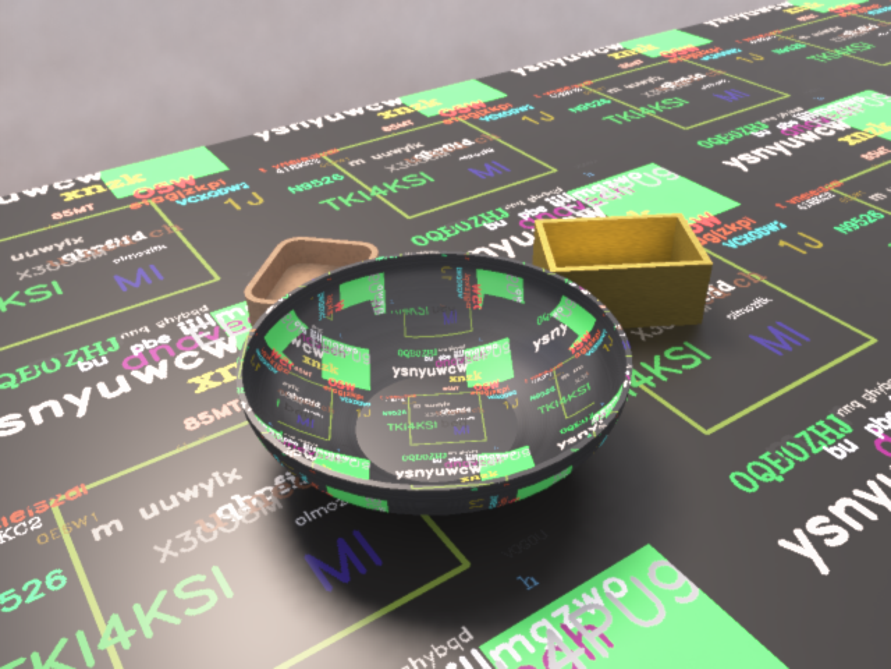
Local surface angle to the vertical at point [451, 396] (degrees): 90
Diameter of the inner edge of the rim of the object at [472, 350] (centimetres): 15.9
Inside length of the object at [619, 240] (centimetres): 7.5
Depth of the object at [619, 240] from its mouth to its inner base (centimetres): 3.3
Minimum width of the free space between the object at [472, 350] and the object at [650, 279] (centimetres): 1.3
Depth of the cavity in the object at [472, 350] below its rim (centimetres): 4.2
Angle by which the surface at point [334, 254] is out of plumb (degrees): 0
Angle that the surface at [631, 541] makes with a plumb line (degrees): 90
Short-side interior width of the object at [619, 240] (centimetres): 4.8
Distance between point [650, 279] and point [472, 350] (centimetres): 9.8
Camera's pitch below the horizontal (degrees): 35
